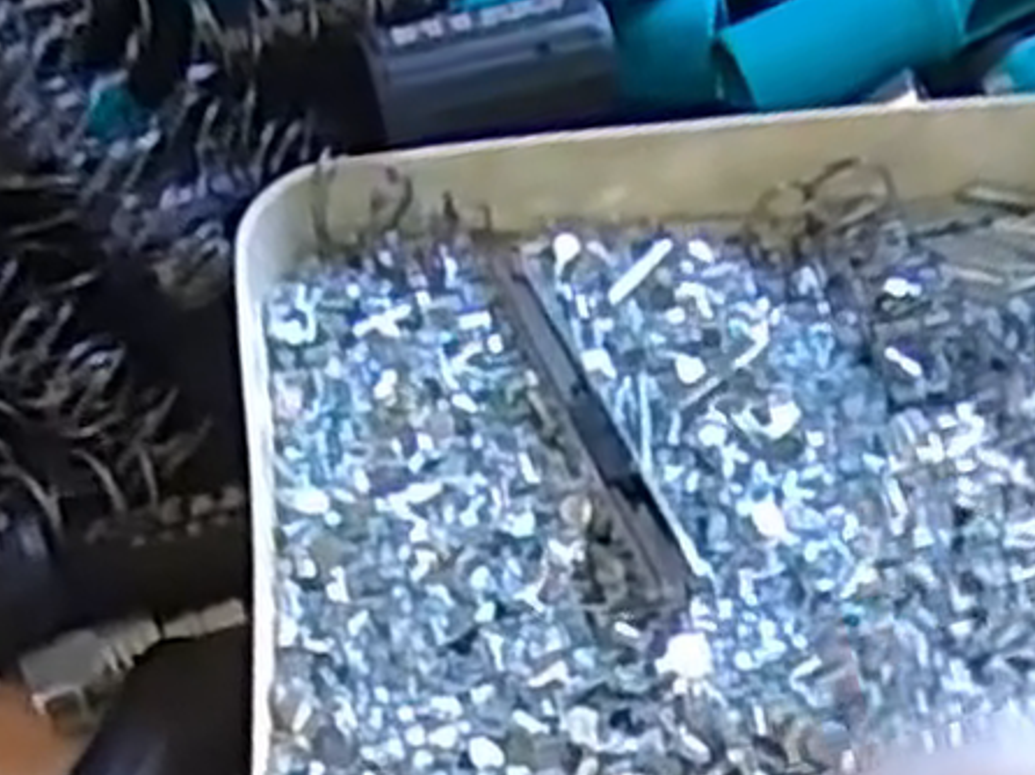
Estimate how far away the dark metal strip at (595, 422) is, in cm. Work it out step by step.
Edge pixels: (494, 262), (687, 591)
True size: about 8.5 cm
Size in pixels = sqrt((687 - 494)^2 + (591 - 262)^2) = 381 px
Focal length: about 1790 px
Depth = focal length * true size / size in pixels = 1790 * 8.5 / 381 = 39.9 cm
